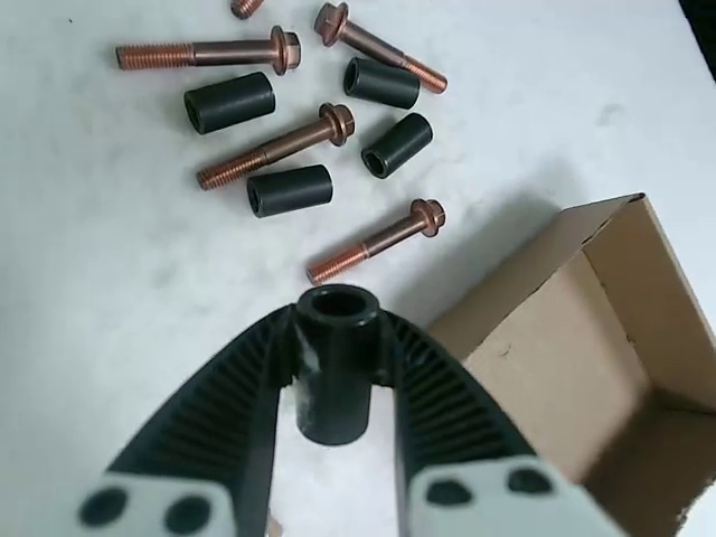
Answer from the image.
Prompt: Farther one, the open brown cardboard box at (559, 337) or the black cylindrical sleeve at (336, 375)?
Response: the open brown cardboard box

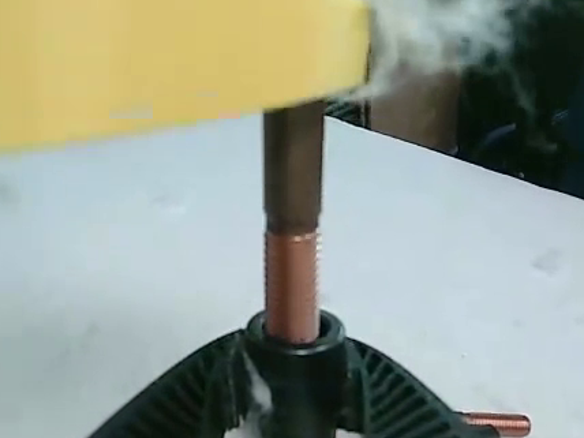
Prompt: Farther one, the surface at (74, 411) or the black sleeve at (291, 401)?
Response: the surface at (74, 411)

